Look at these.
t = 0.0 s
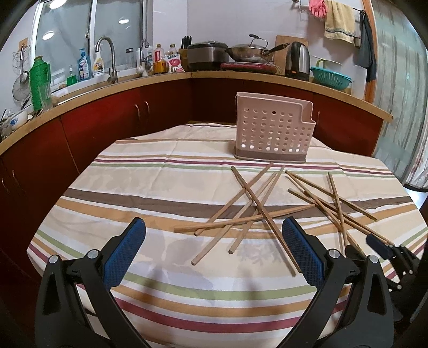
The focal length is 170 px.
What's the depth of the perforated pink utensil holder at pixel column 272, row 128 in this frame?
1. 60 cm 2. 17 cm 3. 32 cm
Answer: 3.
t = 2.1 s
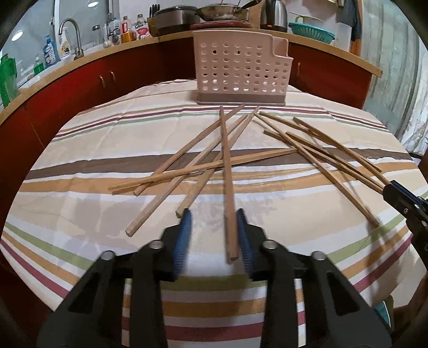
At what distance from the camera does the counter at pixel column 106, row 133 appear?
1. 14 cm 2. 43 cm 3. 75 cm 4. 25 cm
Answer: 4.
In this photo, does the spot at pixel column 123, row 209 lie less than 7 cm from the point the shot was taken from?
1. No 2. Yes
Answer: 1.
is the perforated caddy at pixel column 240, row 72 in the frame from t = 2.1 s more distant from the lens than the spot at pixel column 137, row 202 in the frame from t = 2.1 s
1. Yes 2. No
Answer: 1.
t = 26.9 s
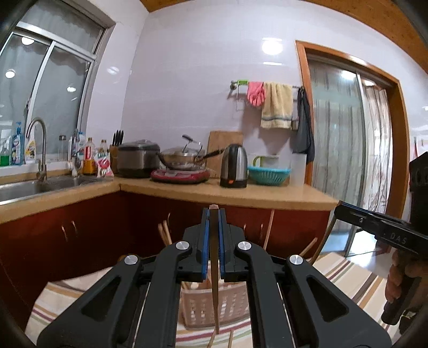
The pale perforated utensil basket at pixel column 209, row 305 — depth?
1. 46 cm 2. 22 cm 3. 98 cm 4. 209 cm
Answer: 2.
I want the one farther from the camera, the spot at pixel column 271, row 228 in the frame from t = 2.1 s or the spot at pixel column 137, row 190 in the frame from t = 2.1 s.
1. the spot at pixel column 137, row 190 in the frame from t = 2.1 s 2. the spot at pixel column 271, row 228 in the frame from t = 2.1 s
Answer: 1.
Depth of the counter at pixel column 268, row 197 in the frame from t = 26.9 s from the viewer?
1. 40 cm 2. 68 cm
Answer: 2.
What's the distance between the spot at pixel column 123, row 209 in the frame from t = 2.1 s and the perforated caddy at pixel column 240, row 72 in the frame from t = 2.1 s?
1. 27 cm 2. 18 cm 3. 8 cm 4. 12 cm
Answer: 1.
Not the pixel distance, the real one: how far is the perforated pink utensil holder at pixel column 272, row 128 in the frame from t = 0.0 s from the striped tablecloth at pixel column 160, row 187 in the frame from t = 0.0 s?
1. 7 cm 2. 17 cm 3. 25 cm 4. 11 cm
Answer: 3.
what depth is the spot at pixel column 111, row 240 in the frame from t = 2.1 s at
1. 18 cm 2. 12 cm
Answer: 2.
